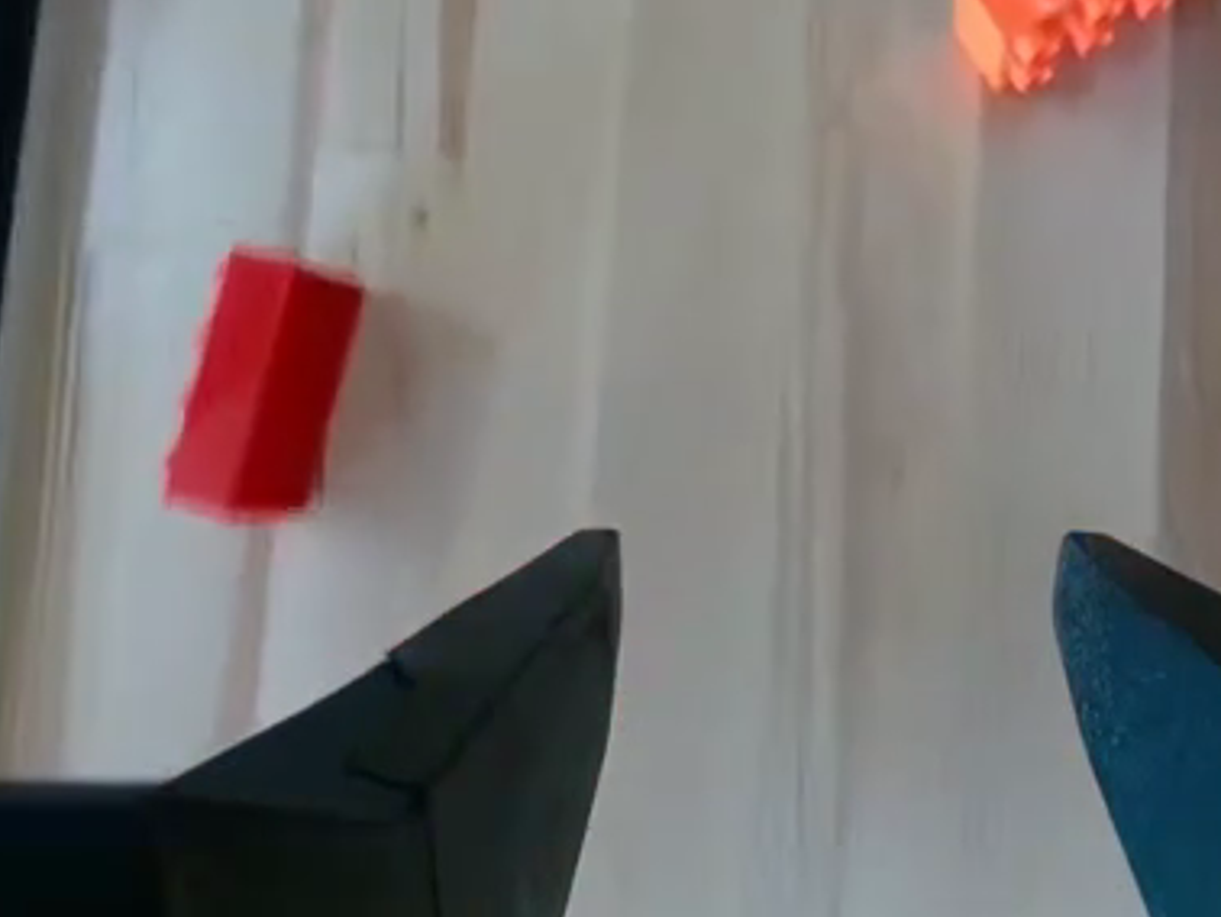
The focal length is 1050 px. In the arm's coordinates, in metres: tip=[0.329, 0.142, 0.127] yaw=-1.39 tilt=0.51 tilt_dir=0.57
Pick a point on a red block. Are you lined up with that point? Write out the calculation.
Red block: pixel (282, 327)
Going straight down, the gripper lands at: (931, 558)
Error right in the image: about -0.150 m
Error up in the image: about 0.055 m
Image right, in the arm's axes = (cos(yaw), sin(yaw)) = (cos(-1.39), sin(-1.39)) = (0.180, -0.984)
Image up, in the arm's axes = (-sin(yaw), cos(yaw)) = (0.984, 0.180)
Move = error right * image right + error up * image up = -0.150 * (0.180, -0.984) + 0.055 * (0.984, 0.180) = (0.027, 0.157) m
New position = tip + move = (0.329, 0.142) + (0.027, 0.157) = (0.356, 0.299) m
Distance to move = sqrt(0.027^2 + 0.157^2) = 0.159 m
Lined up (within 0.02 m)? 0.159 >= 0.02, so no
